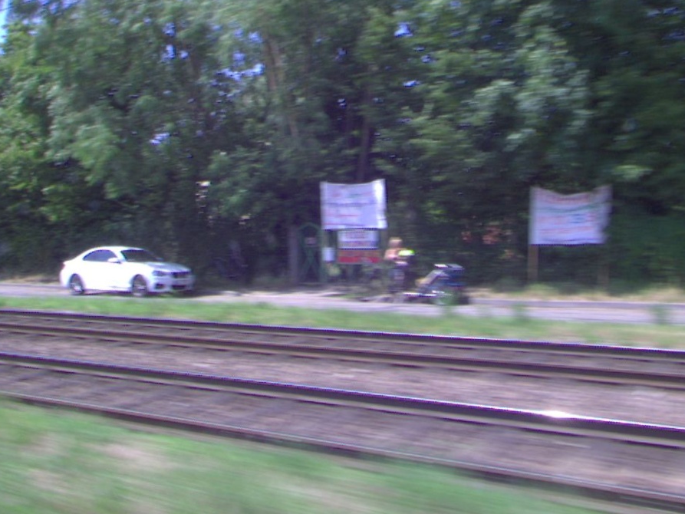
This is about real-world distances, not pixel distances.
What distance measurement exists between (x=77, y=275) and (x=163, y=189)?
4174 millimetres

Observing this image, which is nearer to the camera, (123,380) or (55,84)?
(123,380)

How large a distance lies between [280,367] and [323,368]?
1.60 feet

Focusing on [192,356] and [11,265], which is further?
[11,265]

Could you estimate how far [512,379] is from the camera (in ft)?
26.3

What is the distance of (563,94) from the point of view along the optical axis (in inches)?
642

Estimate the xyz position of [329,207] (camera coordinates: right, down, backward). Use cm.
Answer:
(-37, -144, -2258)

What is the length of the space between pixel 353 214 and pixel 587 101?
26.2 ft

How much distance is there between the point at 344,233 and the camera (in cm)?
2234

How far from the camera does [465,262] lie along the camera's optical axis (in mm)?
20248

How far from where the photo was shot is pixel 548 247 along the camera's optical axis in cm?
1872

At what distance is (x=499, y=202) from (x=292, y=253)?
22.5ft

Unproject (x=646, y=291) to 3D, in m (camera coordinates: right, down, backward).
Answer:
(6.85, 0.74, -16.94)

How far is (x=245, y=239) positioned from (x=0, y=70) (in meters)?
13.0

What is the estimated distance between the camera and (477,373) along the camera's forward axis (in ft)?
27.1

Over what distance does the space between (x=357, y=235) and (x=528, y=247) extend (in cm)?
514

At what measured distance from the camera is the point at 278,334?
38.2 ft

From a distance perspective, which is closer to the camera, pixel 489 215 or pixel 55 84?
pixel 489 215

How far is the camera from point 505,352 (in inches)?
379

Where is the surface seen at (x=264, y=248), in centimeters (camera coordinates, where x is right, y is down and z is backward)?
(-244, -24, -2376)

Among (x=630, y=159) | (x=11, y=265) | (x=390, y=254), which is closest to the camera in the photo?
(x=630, y=159)

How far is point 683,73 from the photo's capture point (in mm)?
17038

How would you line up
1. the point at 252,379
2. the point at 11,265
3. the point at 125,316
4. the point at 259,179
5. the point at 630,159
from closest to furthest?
the point at 252,379, the point at 125,316, the point at 630,159, the point at 259,179, the point at 11,265
